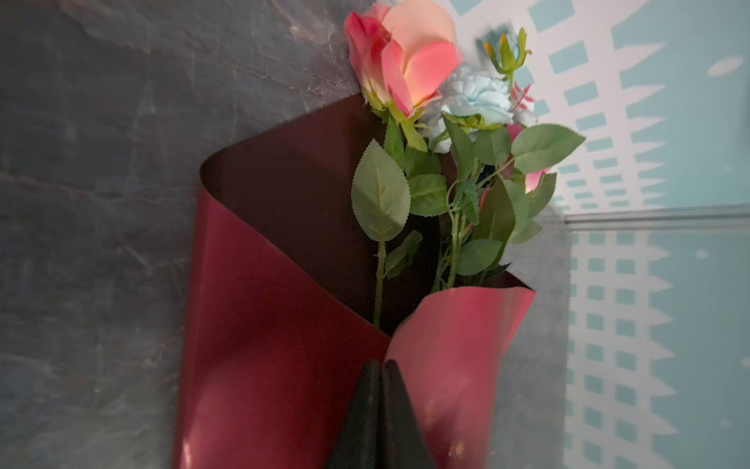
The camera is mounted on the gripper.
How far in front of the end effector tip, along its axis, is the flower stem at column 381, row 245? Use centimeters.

9.5 cm

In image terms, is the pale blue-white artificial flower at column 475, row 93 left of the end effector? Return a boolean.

false

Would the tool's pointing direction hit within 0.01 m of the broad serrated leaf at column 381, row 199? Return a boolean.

false

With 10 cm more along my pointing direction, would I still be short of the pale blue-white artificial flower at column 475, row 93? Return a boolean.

true

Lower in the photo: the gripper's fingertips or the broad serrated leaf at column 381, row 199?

the gripper's fingertips

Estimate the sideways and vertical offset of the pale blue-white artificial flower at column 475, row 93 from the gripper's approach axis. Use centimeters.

right: 7.5 cm, up: 8.3 cm

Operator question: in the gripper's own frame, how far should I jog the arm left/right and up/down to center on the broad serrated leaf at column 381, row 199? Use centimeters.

right: 0.3 cm, up: 2.5 cm

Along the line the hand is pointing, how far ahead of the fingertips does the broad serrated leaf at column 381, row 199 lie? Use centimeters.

10.1 cm

